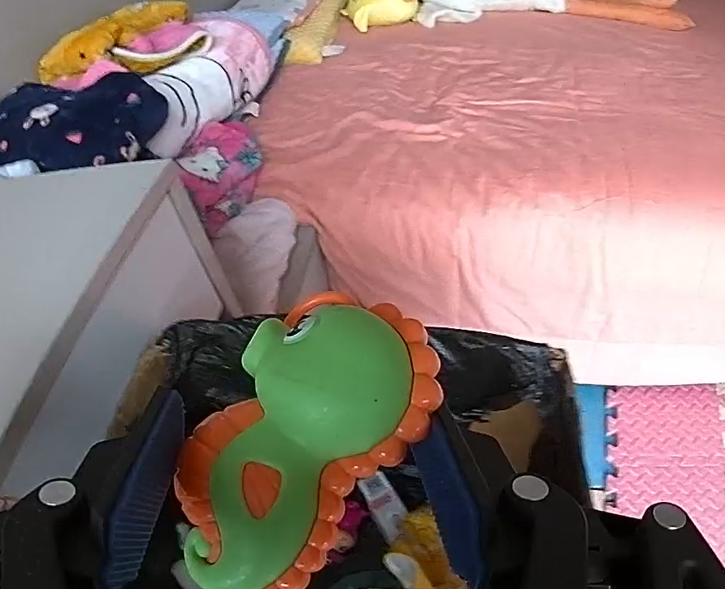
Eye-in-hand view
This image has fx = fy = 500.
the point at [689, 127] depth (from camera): 780 mm.
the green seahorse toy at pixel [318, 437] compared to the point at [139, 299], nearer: The green seahorse toy at pixel [318, 437].
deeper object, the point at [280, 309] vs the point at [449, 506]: The point at [280, 309].
